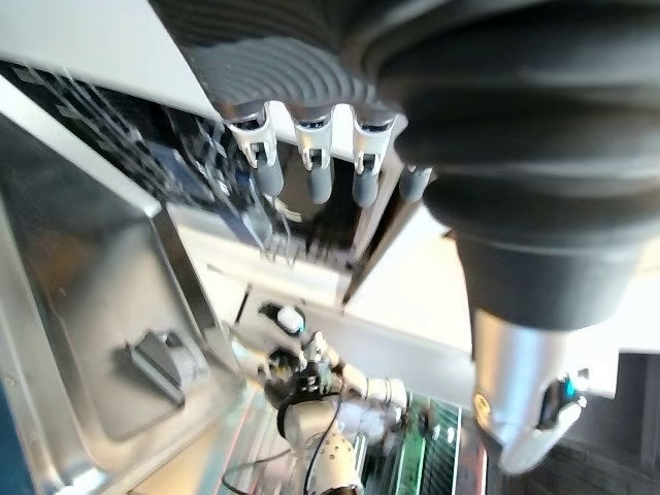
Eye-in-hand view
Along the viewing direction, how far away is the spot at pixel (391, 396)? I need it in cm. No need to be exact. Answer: about 113 cm
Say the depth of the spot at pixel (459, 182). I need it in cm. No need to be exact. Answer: about 7 cm
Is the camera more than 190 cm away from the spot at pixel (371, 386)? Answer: no
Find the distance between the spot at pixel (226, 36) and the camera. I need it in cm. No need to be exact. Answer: about 7 cm
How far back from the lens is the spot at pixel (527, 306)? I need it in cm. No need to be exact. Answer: about 8 cm
